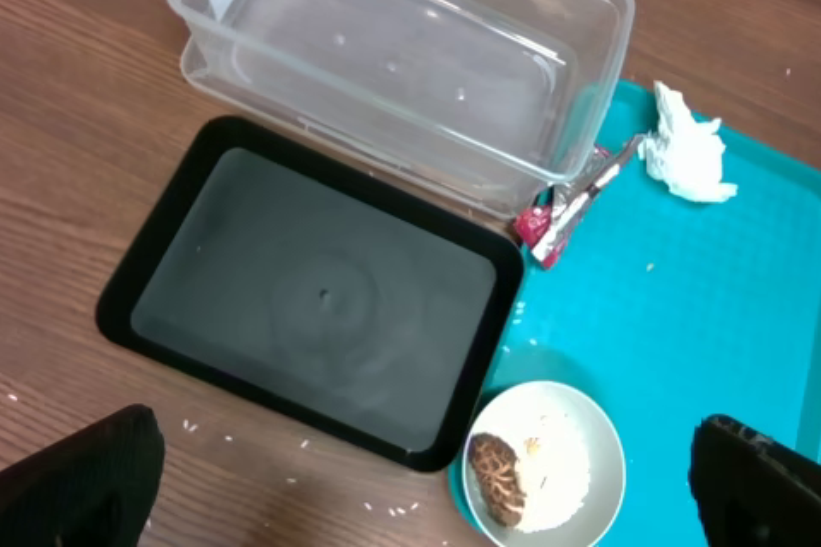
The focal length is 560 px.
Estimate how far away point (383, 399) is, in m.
0.422
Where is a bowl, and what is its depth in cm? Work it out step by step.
Location: (536, 404)
Opposite edges: (462, 464), (623, 464)
Size in pixels = 623 − 462 = 161 px
Actual size ≈ 12.2 cm
Distance = focal length × actual size ÷ size in pixels = 560 × 12.2 ÷ 161 = 42.4 cm
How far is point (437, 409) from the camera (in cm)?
42.8
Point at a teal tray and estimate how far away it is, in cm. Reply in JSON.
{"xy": [688, 341], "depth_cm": 48.2}
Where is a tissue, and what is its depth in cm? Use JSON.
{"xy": [679, 152], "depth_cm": 48.7}
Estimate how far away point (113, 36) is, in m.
0.452
